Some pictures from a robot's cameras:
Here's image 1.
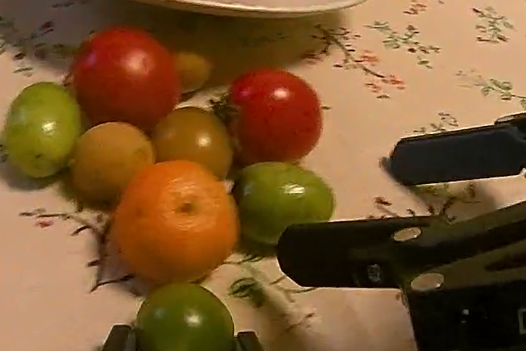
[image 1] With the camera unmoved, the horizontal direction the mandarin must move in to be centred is right.
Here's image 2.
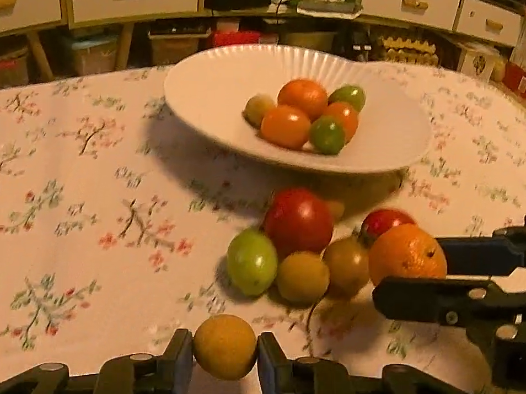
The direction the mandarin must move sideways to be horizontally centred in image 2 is left.
